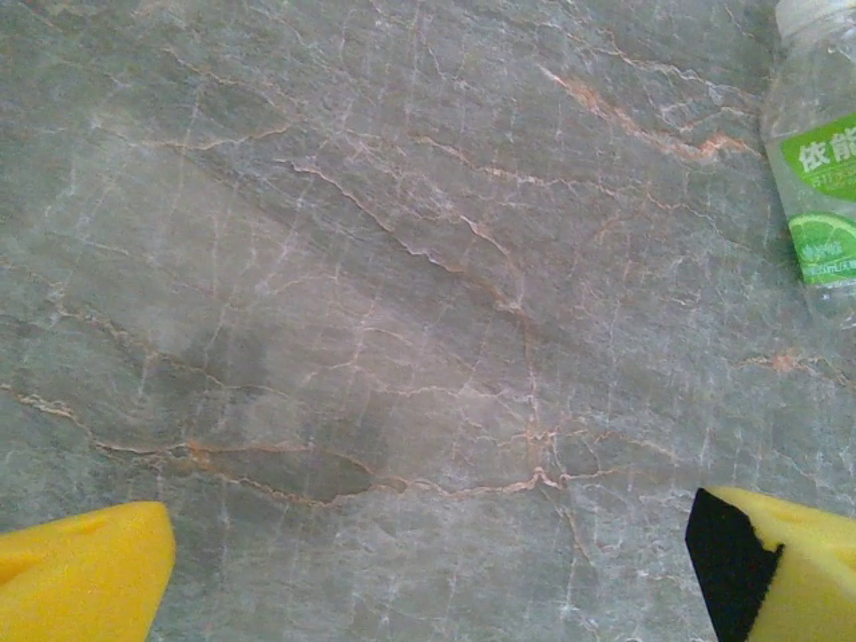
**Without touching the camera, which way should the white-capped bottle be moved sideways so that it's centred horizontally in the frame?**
left

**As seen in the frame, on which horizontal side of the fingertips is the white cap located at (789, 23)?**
right

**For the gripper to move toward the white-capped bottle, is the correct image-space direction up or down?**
up

